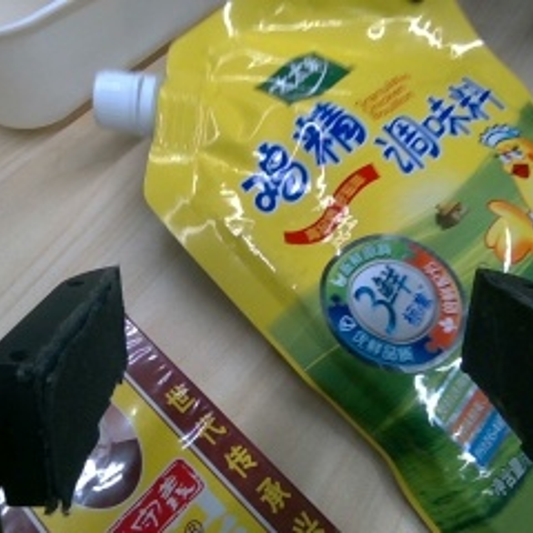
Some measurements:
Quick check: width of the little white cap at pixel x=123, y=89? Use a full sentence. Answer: The real width of the little white cap at pixel x=123, y=89 is roughly 0.022 m.
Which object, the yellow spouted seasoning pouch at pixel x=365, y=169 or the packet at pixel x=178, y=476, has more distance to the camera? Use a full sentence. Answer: Out of the yellow spouted seasoning pouch at pixel x=365, y=169 and the packet at pixel x=178, y=476, the one further from the camera is the yellow spouted seasoning pouch.
